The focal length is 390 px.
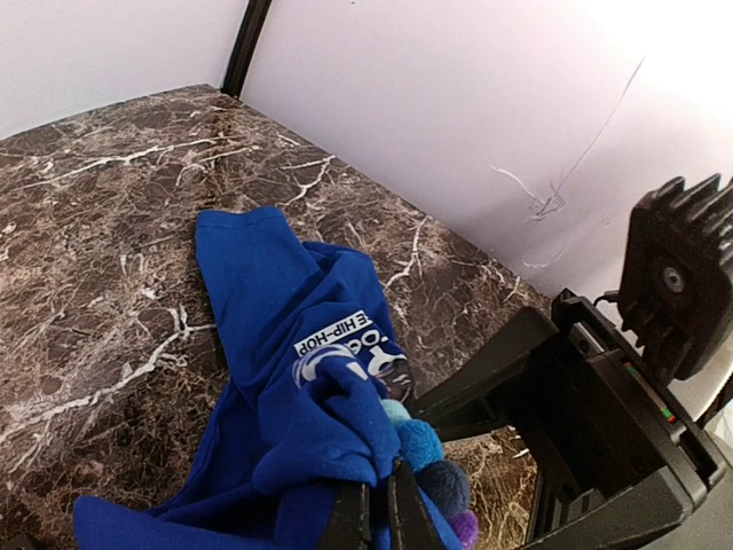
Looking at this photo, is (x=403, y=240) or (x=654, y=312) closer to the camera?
(x=654, y=312)

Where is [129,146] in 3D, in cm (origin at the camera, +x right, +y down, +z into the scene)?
(-28.9, -15.8, 41.6)

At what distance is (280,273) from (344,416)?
23.5 cm

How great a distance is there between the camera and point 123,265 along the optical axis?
300 mm

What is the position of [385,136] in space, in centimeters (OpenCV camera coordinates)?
(4.0, -22.1, 61.4)

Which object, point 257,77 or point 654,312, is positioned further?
point 257,77

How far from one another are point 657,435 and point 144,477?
264 millimetres

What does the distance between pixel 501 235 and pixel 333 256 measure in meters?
0.35

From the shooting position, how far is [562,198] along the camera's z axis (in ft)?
1.76

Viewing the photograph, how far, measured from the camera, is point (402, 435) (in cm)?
10.5

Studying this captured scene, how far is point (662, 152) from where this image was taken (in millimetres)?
436

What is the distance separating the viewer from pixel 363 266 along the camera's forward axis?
1.170 feet

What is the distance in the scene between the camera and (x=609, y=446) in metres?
0.11

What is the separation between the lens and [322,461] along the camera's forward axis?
0.280 feet

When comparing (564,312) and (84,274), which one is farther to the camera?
(84,274)

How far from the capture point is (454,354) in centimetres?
39.1

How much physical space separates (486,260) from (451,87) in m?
0.26

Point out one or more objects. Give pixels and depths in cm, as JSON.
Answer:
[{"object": "brooch", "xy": [434, 458], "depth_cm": 10.4}, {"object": "garment", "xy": [286, 332], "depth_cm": 28.3}]
